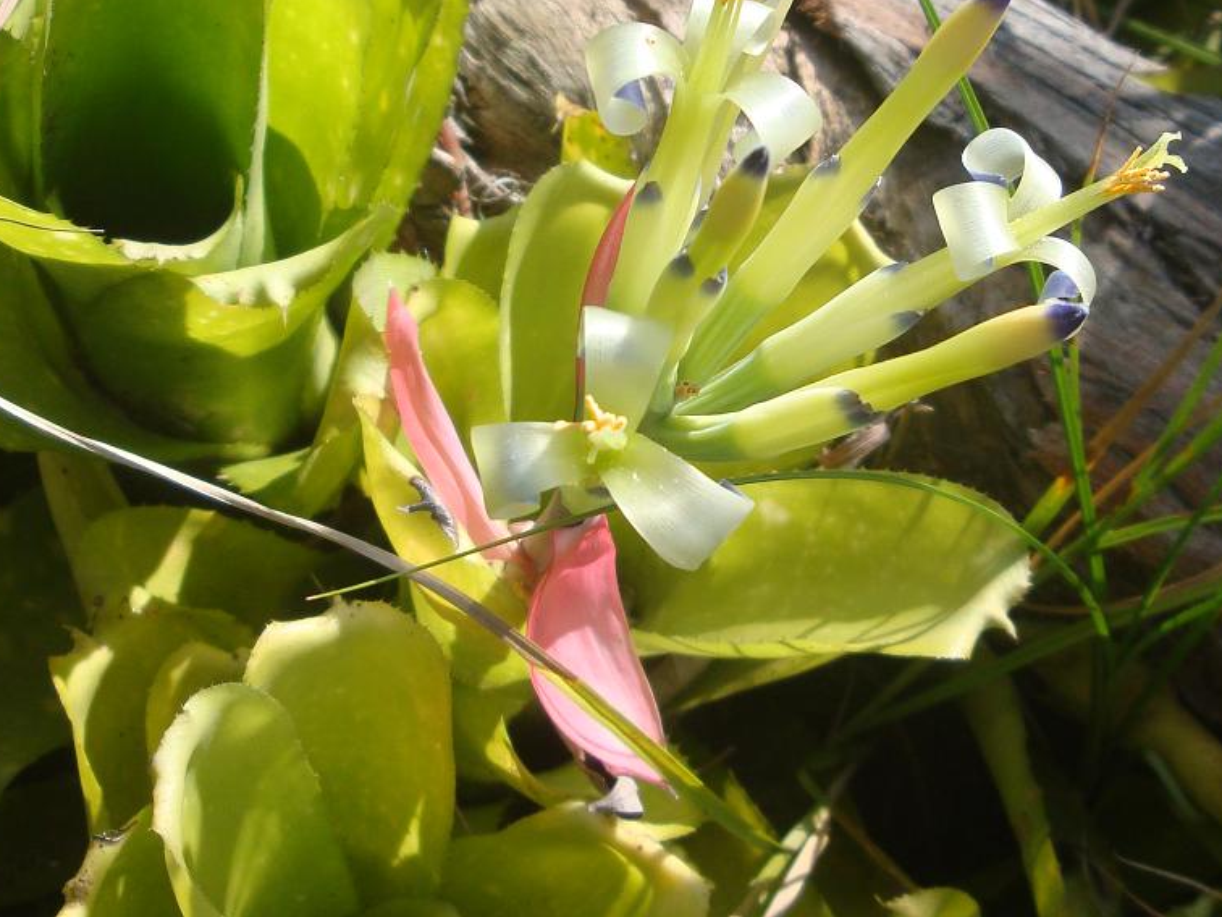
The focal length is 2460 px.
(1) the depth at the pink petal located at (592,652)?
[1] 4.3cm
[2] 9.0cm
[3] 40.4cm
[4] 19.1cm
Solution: 3
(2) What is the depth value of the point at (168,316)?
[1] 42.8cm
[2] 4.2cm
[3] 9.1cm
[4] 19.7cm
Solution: 1
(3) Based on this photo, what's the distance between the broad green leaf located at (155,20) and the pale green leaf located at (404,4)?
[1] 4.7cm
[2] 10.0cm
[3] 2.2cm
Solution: 1
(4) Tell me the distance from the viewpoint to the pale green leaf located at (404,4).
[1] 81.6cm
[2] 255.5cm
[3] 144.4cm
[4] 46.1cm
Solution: 4
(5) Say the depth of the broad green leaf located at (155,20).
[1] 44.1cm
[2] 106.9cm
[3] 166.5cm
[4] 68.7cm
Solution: 1
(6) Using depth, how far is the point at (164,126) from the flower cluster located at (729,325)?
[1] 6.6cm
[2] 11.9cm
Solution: 2
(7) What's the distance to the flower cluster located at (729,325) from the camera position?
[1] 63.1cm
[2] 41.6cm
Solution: 2
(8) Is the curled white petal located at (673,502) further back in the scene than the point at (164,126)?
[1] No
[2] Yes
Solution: 1
